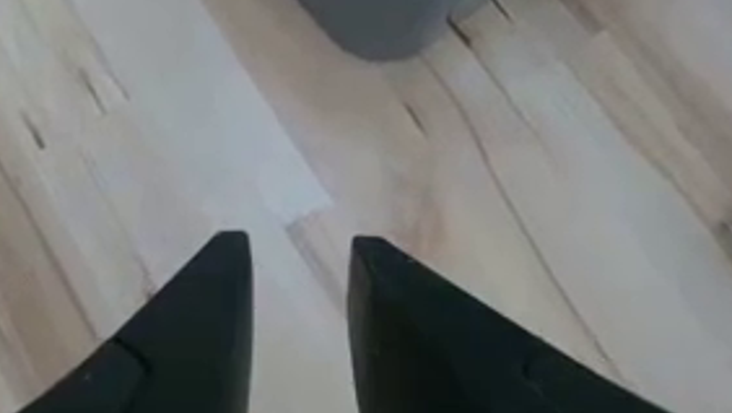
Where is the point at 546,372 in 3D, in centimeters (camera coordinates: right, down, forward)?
(1.4, 1.3, 7.4)

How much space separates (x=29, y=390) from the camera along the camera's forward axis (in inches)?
11.10

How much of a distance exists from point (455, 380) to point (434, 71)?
0.270 m

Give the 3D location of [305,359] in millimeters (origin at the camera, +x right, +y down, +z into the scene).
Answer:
(-23, 53, 302)

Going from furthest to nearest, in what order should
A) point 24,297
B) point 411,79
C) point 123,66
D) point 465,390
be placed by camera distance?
point 411,79 > point 123,66 > point 24,297 > point 465,390

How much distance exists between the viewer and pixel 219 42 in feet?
1.051

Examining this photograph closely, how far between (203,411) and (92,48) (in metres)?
0.274

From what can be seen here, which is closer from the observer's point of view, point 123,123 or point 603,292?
point 123,123

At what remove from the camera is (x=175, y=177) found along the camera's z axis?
30.6 cm

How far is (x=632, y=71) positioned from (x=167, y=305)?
11.81 inches

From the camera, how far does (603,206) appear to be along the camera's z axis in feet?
1.097

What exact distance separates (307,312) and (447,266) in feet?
0.177

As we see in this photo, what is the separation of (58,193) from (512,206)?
16.8 centimetres

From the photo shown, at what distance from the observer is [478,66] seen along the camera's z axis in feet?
1.108

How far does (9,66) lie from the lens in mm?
303

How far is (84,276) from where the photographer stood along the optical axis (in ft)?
0.961

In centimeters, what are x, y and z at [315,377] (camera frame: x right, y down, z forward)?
(-1.9, 5.9, 30.2)

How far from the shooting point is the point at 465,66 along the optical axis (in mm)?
337

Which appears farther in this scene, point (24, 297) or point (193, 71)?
point (193, 71)

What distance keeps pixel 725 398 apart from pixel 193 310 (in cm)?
28.9

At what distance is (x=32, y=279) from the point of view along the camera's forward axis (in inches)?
11.39

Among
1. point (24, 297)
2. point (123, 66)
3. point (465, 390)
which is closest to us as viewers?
point (465, 390)

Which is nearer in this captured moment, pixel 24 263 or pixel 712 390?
pixel 24 263
